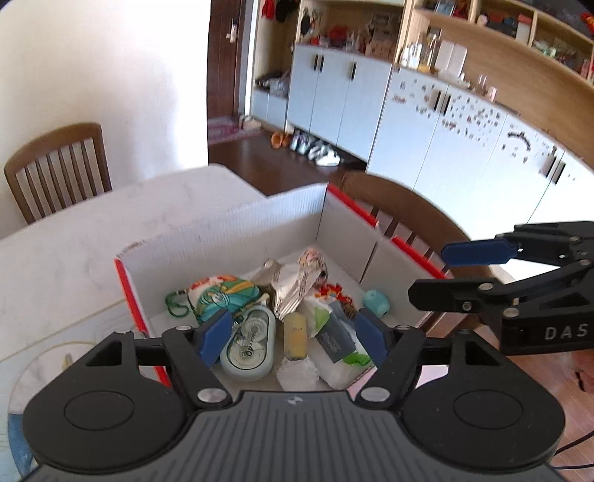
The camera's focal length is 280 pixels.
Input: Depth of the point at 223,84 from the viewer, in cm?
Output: Approximately 264.5 cm.
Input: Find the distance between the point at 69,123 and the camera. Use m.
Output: About 0.763 m.
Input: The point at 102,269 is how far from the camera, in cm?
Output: The camera is 35.3 cm from the point at 102,269.
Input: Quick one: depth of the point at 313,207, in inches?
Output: Depth: 15.2 in.
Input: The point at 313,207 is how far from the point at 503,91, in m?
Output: Straight line: 1.874 m.
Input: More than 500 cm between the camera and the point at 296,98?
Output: no
